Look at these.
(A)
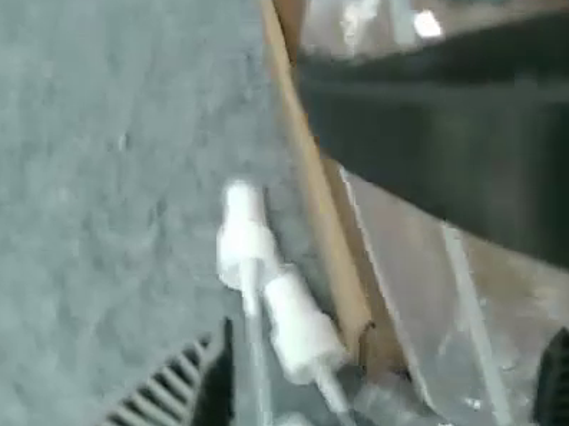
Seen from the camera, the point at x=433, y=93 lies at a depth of 79 mm.
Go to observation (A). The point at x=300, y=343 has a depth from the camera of 227 mm.
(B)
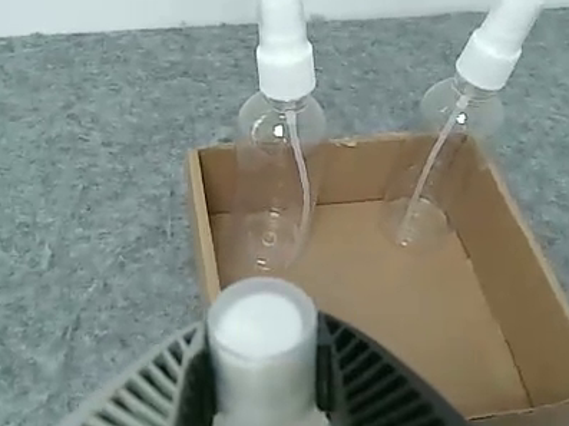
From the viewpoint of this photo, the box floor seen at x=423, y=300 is 336 mm away.
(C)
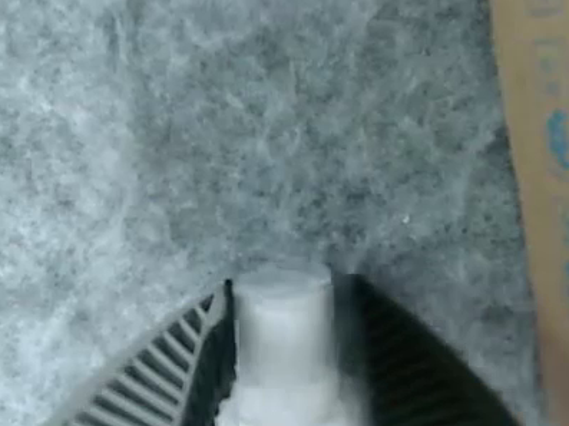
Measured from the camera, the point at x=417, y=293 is 131 mm away.
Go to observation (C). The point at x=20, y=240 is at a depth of 134 mm.
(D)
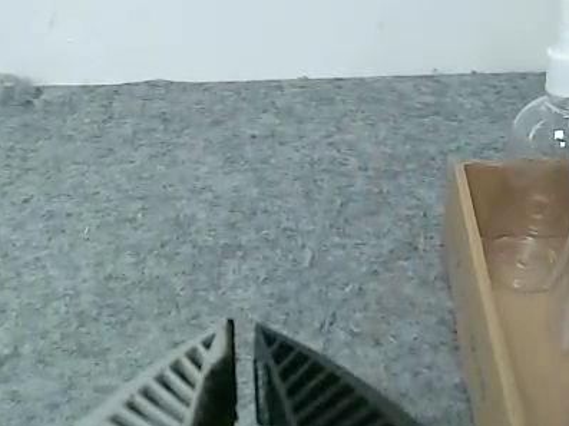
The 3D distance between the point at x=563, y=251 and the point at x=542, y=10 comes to 205 mm.
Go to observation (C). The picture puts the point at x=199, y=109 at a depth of 128 mm.
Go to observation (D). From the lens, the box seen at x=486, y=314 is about 250 mm away.
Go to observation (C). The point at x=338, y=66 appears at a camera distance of 126 mm.
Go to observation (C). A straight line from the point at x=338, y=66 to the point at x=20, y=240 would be 73 mm long.
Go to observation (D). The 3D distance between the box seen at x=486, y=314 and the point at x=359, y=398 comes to 161 mm.
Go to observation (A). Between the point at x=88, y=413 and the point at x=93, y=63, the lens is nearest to the point at x=88, y=413.
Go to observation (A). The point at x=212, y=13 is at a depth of 387 mm.
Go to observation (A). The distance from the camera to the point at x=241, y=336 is 246 mm.
